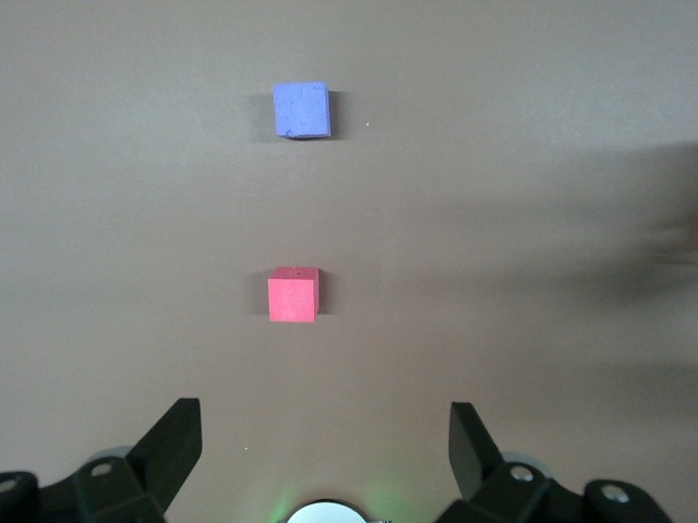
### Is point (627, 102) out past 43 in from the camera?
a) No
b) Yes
a) No

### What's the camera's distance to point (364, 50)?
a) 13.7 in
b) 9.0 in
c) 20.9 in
c) 20.9 in

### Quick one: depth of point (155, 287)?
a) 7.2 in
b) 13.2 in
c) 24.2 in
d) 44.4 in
c) 24.2 in

